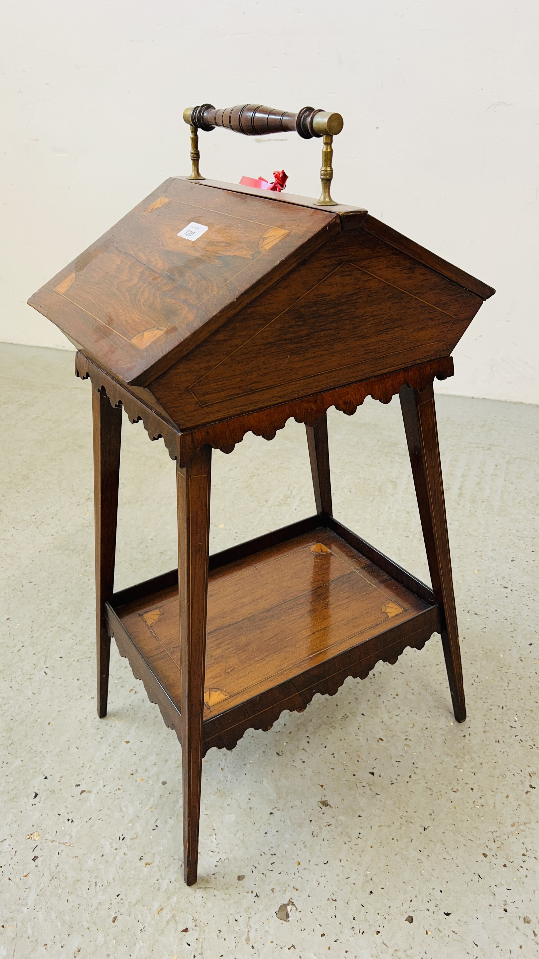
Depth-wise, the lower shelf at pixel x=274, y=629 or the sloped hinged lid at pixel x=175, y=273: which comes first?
sloped hinged lid
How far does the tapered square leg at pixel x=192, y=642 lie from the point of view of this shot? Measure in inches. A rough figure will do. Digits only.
32
